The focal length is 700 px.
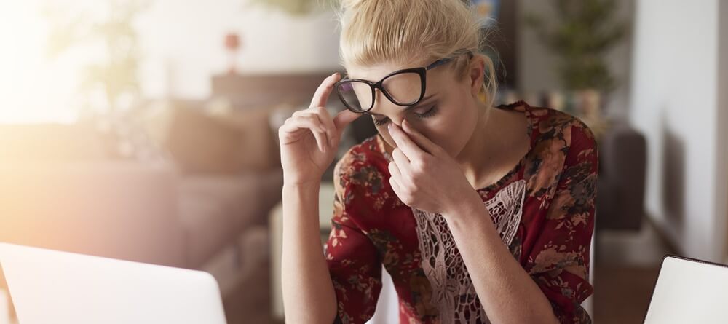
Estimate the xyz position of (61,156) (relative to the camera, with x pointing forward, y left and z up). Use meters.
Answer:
(2.52, 1.09, 0.02)

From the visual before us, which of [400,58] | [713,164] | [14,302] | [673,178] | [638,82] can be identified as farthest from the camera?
[638,82]

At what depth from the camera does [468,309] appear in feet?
3.91

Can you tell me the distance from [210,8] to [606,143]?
3.97 metres

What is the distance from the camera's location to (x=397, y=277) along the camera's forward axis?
1.22 meters

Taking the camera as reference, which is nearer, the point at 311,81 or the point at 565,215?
the point at 565,215

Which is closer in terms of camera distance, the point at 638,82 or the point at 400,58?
the point at 400,58

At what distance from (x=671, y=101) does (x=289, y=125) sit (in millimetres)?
3313

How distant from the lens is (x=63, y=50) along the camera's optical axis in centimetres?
429

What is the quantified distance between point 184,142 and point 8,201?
1.85 metres

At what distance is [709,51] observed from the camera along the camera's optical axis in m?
2.99

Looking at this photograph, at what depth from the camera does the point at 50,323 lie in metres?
0.84

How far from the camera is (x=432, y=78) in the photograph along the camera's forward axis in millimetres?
995

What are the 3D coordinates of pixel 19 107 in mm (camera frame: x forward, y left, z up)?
(2832, 1393, 221)

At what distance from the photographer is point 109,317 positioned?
0.79 m

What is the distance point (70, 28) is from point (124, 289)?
4.02 meters

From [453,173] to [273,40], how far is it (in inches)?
218

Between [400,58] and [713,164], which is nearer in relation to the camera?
[400,58]

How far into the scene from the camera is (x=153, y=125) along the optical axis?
3.73m

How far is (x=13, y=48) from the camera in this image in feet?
11.1

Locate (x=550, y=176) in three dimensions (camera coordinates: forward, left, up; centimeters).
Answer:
(112, -30, -2)

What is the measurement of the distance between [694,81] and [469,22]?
2.61 m

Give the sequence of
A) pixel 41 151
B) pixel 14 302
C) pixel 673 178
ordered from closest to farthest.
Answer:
pixel 14 302
pixel 41 151
pixel 673 178
